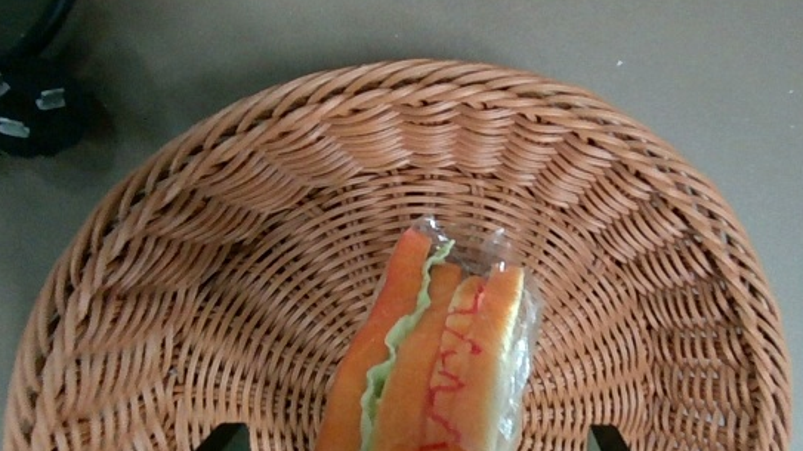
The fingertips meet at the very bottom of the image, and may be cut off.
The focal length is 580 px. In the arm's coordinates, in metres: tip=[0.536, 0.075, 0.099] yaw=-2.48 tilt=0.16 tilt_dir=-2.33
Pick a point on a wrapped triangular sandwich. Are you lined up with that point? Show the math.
Wrapped triangular sandwich: at (429, 394)
Where the gripper would land: (422, 435)
Offset right in the image ≈ 0.002 m
Offset up in the image ≈ 0.014 m
Image right, in the arm's axes = (cos(yaw), sin(yaw)) = (cos(-2.48), sin(-2.48)) = (-0.789, -0.614)
Image up, in the arm's axes = (-sin(yaw), cos(yaw)) = (0.614, -0.789)
Move = offset right * image right + offset up * image up = 0.002 * (-0.789, -0.614) + 0.014 * (0.614, -0.789) = (0.007, -0.012) m
Target = tip + move = (0.536, 0.075) + (0.007, -0.012) = (0.543, 0.063) m
Length of the move = sqrt(0.007^2 + (-0.012)^2) = 0.014 m
Lined up (within 0.02 m)? 0.014 < 0.02, so yes
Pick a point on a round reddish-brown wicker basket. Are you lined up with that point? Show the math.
Round reddish-brown wicker basket: at (661, 281)
Where the gripper would land: (422, 435)
Offset right in the image ≈ 0.111 m
Offset up in the image ≈ 0.027 m
Image right, in the arm's axes = (cos(yaw), sin(yaw)) = (cos(-2.48), sin(-2.48)) = (-0.789, -0.614)
Image up, in the arm's axes = (-sin(yaw), cos(yaw)) = (0.614, -0.789)
Move = offset right * image right + offset up * image up = 0.111 * (-0.789, -0.614) + 0.027 * (0.614, -0.789) = (-0.071, -0.089) m
Target = tip + move = (0.536, 0.075) + (-0.071, -0.089) = (0.465, -0.014) m
Length of the move = sqrt((-0.071)^2 + (-0.089)^2) = 0.114 m
Lined up (within 0.02 m)? 0.114 >= 0.02, so no
